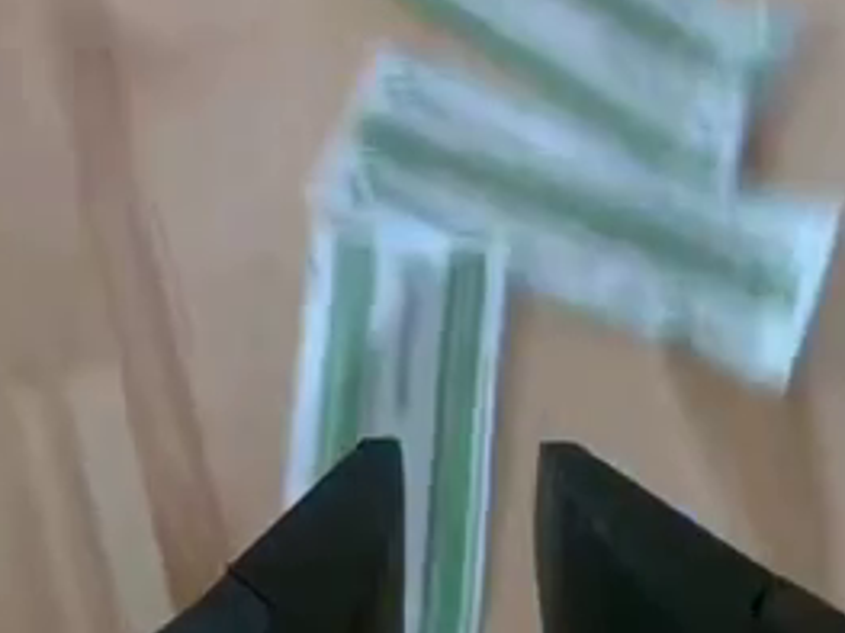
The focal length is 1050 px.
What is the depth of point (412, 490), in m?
0.182
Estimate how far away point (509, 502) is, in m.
0.184
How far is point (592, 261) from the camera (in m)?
0.194
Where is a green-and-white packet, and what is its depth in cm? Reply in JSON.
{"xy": [685, 265], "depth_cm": 19.6}
